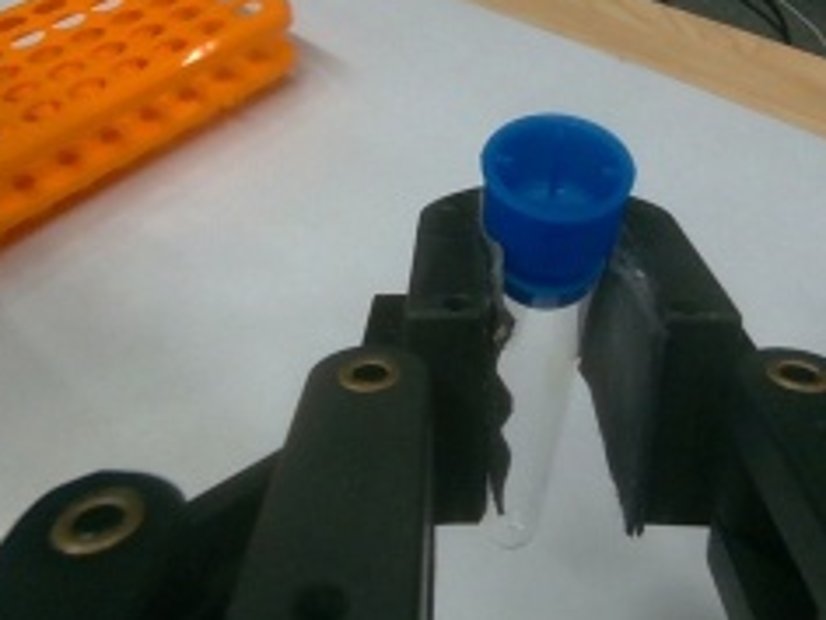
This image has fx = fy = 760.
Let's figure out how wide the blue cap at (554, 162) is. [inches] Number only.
0.5
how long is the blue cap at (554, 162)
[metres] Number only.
0.019
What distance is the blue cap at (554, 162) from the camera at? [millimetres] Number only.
74
